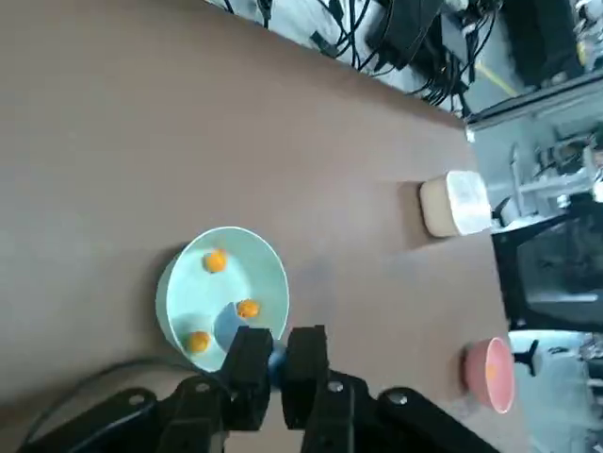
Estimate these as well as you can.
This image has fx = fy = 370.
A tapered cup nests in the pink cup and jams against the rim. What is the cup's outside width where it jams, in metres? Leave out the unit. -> 0.128
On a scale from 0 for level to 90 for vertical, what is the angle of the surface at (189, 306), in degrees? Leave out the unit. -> 1
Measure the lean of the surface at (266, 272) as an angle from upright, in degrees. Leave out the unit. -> 17
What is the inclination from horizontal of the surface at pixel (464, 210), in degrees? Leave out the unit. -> 3
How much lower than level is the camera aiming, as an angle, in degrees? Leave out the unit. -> 42
